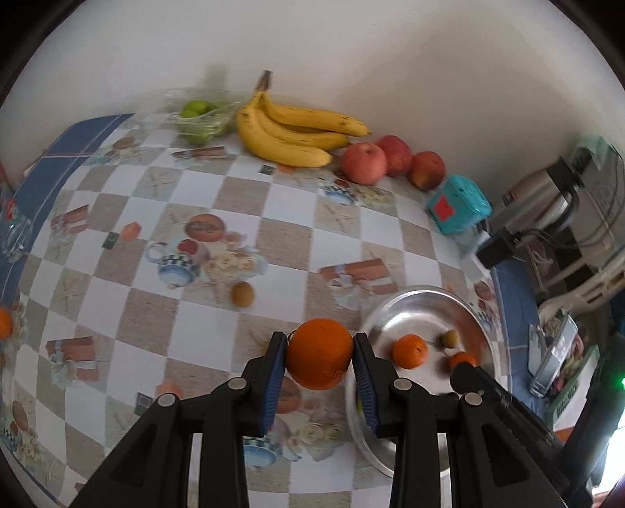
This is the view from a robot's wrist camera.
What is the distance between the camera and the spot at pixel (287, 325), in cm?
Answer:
24.2
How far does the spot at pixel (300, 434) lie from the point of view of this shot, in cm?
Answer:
19.5
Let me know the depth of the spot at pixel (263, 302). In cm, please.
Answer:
24.5
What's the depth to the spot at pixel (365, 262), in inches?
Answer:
11.8
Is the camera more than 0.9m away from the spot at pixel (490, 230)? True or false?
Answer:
false
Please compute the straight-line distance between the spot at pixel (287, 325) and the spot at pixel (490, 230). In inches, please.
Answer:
18.7
